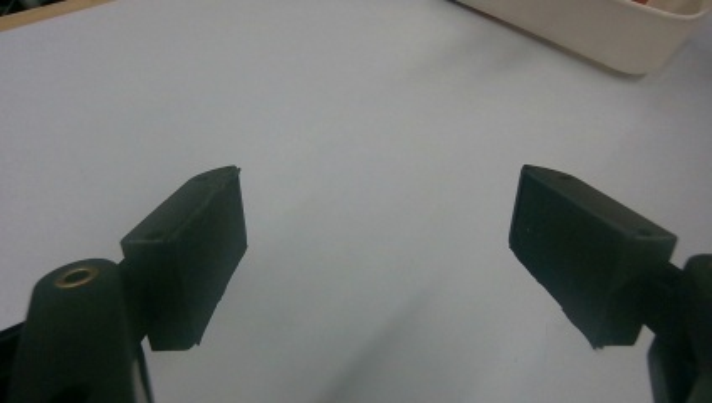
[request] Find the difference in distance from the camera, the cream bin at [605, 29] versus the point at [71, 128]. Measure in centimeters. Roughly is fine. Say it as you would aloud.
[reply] Five centimetres
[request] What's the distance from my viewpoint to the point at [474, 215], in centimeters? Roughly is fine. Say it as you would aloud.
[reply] Twenty centimetres
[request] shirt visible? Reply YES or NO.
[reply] NO
